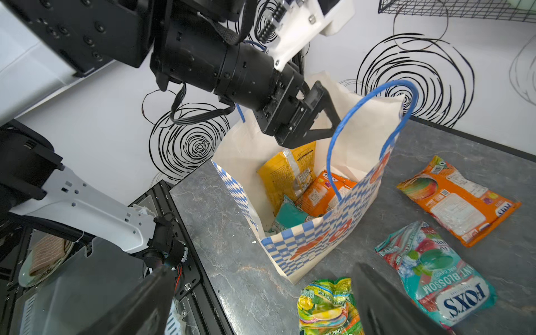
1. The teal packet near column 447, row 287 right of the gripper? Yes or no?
yes
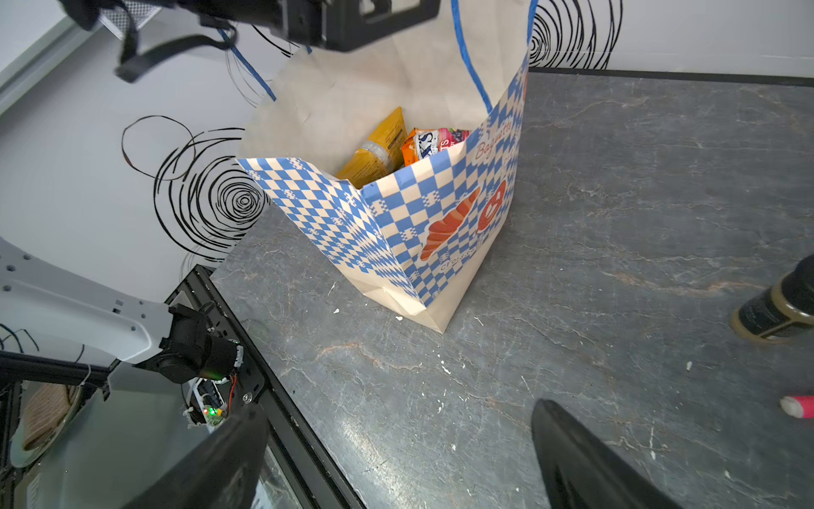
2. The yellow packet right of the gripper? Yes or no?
no
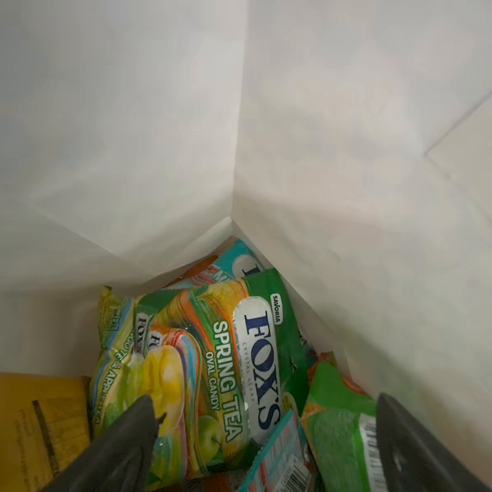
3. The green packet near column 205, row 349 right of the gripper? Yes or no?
no
